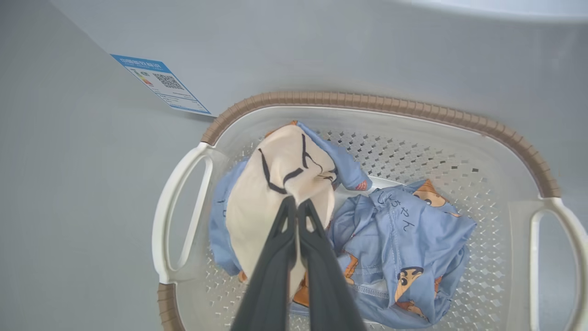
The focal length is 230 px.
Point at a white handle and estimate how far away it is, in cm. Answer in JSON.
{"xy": [176, 180], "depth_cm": 16.7}
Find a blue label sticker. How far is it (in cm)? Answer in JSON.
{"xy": [149, 70], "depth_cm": 23.5}
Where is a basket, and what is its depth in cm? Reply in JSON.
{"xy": [413, 140], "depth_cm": 20.8}
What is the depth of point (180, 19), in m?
0.15
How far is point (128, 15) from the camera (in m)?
0.16
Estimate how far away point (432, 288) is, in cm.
20.9
